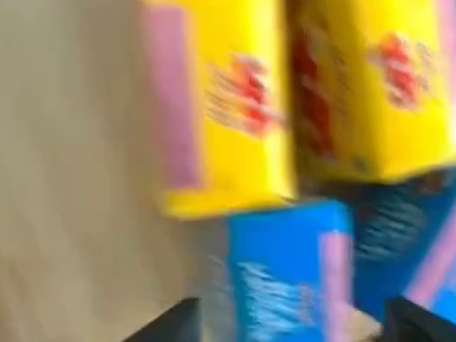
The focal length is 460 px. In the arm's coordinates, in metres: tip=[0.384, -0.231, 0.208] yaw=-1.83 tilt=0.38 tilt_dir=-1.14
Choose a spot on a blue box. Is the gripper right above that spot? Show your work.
Blue box: pixel (283, 315)
Spot straight below the gripper: (247, 277)
Offset right in the image: about 0.012 m
Offset up in the image: about -0.014 m
Image right, in the arm's axes = (cos(yaw), sin(yaw)) = (cos(-1.83), sin(-1.83)) = (-0.256, -0.967)
Image up, in the arm's axes = (-sin(yaw), cos(yaw)) = (0.967, -0.256)
Move = offset right * image right + offset up * image up = 0.012 * (-0.256, -0.967) + (-0.014) * (0.967, -0.256) = (-0.017, -0.008) m
Goal = tip + move = (0.384, -0.231) + (-0.017, -0.008) = (0.367, -0.239) m
Distance to move = sqrt((-0.017)^2 + (-0.008)^2) = 0.019 m
Lined up (within 0.02 m)? 0.019 < 0.02, so yes
